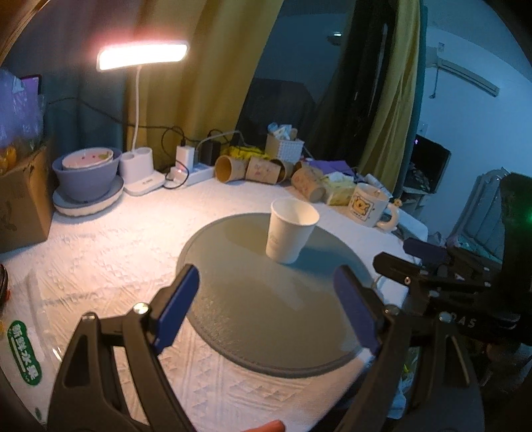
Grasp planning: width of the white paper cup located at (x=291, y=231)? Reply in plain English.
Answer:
I'd say 5.9 cm.
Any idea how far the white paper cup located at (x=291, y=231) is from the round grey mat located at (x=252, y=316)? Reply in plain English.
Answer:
The distance is about 11.9 cm.
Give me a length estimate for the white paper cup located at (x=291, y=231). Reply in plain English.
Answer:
Approximately 10.3 cm.
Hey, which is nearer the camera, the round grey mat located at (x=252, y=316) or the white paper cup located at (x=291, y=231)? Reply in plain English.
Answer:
Going with the round grey mat.
